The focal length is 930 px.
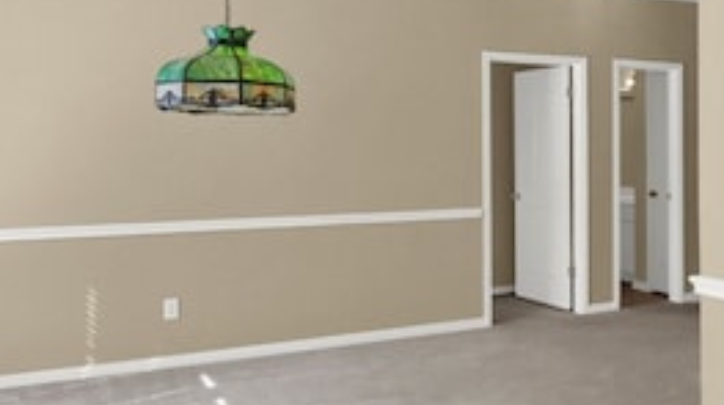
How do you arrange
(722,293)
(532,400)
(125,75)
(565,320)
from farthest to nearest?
(565,320) → (125,75) → (532,400) → (722,293)

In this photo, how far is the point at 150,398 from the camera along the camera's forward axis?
5.38m

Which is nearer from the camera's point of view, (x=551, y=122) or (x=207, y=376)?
(x=207, y=376)

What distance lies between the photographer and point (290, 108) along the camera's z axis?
175 inches

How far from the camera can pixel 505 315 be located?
23.6 ft

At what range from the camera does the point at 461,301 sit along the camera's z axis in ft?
22.1

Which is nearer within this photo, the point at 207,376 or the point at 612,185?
the point at 207,376

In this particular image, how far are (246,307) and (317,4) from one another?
1.99 m

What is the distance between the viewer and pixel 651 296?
7754 mm

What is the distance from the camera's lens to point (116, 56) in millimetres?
5814

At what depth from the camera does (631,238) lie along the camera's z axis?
8.23 meters

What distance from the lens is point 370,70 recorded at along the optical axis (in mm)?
6377

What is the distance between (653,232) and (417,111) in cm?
271

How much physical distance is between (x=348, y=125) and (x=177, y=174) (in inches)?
44.1

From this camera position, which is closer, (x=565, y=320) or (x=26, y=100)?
(x=26, y=100)

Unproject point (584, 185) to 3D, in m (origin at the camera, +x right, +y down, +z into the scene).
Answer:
(1.75, -0.12, 7.14)

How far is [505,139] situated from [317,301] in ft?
9.21

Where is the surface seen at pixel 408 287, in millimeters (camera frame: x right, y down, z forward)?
(344, 583, 6554)

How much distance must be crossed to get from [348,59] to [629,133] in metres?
3.29

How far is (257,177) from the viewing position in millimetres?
6139

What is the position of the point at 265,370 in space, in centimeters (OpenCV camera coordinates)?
(-53, 98, 583)

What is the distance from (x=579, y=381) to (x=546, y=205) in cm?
245

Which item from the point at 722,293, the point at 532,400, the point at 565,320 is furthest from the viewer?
the point at 565,320
